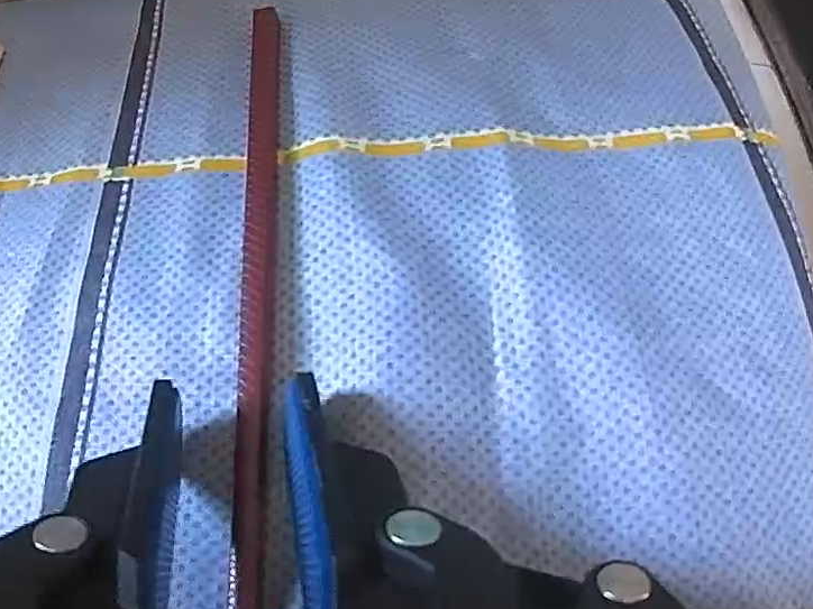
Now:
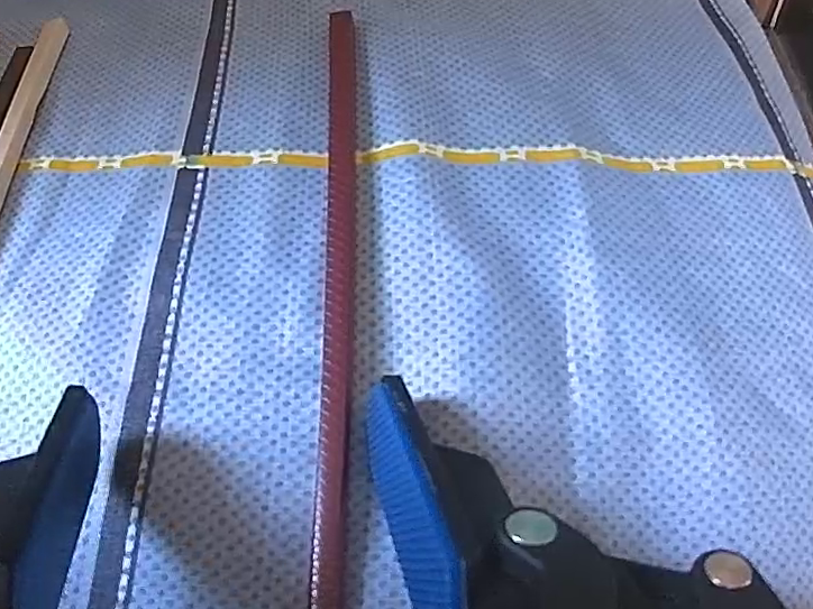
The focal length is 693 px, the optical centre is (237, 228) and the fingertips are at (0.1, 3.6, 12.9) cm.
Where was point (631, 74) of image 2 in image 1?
[565, 48]
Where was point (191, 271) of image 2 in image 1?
[115, 285]
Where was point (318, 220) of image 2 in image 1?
[238, 224]
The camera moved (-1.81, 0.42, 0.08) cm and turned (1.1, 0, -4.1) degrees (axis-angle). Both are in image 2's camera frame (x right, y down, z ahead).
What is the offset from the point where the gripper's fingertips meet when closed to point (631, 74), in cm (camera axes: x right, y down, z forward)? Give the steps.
In image 1: (565, 48)
Lens distortion: too large to triangulate
Estimated depth ≈ 16.8 cm
Right of the camera ≈ 11.1 cm
Down from the camera ≈ -4.3 cm
From the fingertips = (right, down, depth) - fingertips = (11.1, -4.3, 16.8) - (0.1, 3.6, 12.9) = (11.0, -7.9, 3.9) cm
Between the fingers? no
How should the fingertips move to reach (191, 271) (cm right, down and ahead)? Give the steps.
In image 1: (115, 285)
Lens distortion: small
Without the rotation = (115, 285) rotated by (-1.1, 0, 4.1) degrees = (111, 290)
Disparity in x = 111 - 191 = -80 px
Pixels from centre = 111 - 237 = -126 px
Depth = (focal length · move right - pixels from centre · move ahead) / disparity = (693 · (-1.81) - (-126) · 0.08) / (-80) = (-1254.33 - (-10.08)) / (-80) = -1244.25 / (-80) = 15.6 cm
Right of the camera = (x - centre x) · depth / focal length = (191 - 237) · 15.6 / 693 = -1.0 cm
Down from the camera = (y - centre y) · depth / focal length = (271 - 228) · 15.6 / 693 = 1.0 cm
From the fingertips = (right, down, depth) - fingertips = (-1.0, 1.0, 15.6) - (0.1, 3.6, 12.9) = (-1.1, -2.6, 2.7) cm
Between the fingers? no
